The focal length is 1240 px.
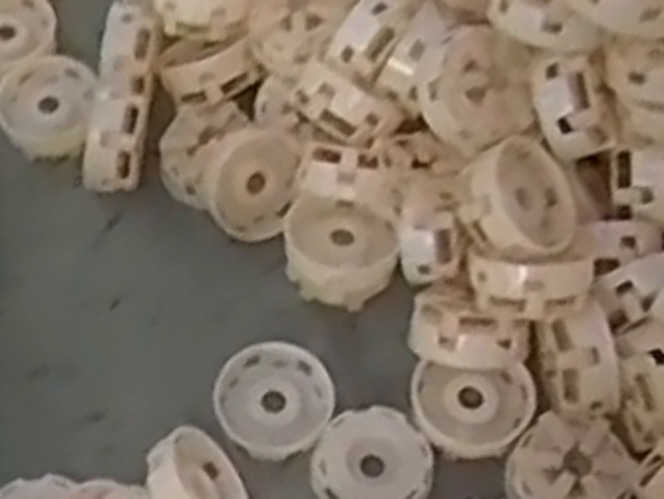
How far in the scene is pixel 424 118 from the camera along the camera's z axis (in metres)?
0.729

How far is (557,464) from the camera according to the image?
2.289ft

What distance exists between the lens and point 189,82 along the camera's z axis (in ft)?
2.640

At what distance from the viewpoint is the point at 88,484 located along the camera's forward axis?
0.668 metres

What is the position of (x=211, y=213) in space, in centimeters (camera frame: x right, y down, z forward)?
(-7.4, -2.2, 76.2)

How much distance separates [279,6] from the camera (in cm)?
78.2

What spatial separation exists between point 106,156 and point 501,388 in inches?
10.85

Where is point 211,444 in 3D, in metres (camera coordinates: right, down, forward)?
(-0.068, 0.110, 0.693)

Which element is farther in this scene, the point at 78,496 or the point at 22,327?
the point at 22,327

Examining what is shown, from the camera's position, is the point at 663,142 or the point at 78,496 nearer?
the point at 78,496

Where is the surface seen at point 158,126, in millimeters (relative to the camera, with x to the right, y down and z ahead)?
(-115, -81, 814)

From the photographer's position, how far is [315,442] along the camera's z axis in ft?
2.347

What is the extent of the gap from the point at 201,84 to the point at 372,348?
0.206m

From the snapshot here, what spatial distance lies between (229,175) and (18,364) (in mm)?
174

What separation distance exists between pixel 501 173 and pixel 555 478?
17.1 centimetres

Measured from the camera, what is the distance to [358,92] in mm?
733

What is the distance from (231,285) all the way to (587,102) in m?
0.240

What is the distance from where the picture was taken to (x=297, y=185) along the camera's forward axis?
2.535 feet

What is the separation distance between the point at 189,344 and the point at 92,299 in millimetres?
73

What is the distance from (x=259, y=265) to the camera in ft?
2.584
